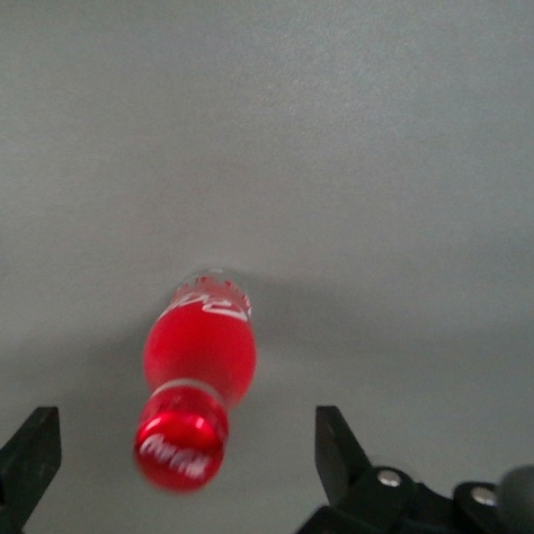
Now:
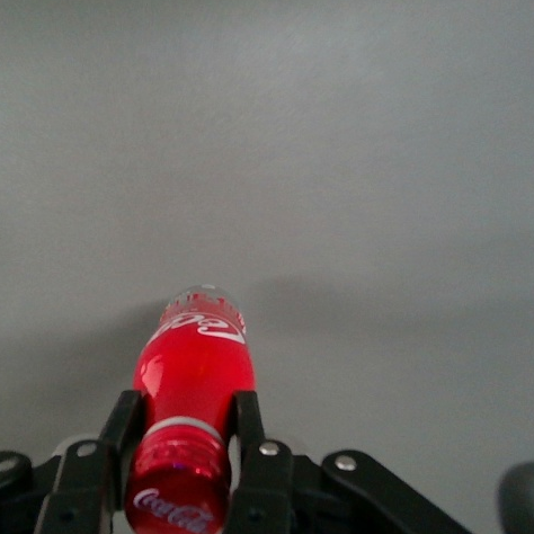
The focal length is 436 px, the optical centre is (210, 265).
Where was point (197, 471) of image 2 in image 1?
moved
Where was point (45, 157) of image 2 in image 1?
[51, 143]
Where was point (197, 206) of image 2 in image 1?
[238, 197]
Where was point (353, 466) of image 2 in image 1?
on the gripper
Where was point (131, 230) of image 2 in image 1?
[156, 229]
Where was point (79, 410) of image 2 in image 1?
[99, 450]
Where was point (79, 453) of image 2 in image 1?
on the gripper
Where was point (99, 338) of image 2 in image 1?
[121, 363]
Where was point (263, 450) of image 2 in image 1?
on the gripper
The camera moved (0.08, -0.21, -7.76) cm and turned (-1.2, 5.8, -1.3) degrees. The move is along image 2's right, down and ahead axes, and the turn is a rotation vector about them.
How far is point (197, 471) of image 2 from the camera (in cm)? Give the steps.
In image 1: it moved, so can't triangulate
Depth by eye ~ 11.2 cm
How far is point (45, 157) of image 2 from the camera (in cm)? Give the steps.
In image 1: (51, 143)
Lens distortion: small
With the camera's turn undone = (51, 143) rotated by (1.2, -5.8, 1.3) degrees = (1, 123)
Disparity in x = 1 - 45 = -44 px
Pixels from centre = 1 - 210 = -209 px
Depth = (focal length * move right - pixels from centre * move ahead) / disparity = (436 * 0.08 - (-209) * (-7.76)) / (-44) = (34.88 - 1621.84) / (-44) = -1586.96 / (-44) = 36.1 cm
